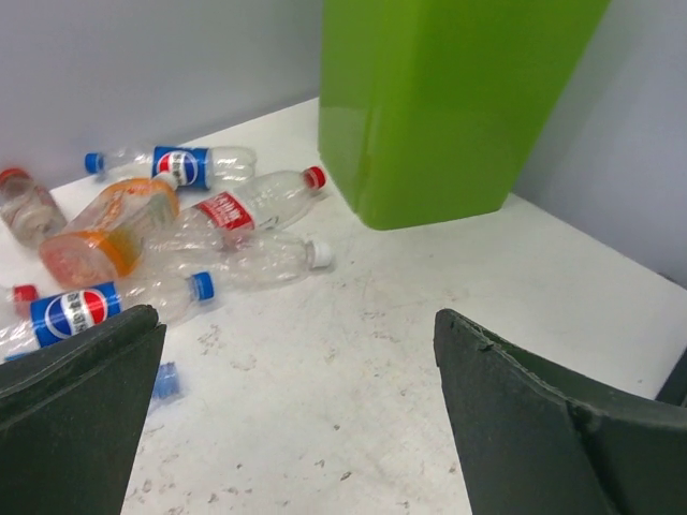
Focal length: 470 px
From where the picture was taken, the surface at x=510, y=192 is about 0.75 m away.
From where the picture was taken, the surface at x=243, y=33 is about 0.72 m away.
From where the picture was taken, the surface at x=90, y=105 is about 0.60 m away.
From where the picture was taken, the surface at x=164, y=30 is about 0.62 m away.
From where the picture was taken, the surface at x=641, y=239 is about 0.71 m away.
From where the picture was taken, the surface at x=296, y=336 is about 0.50 m away.
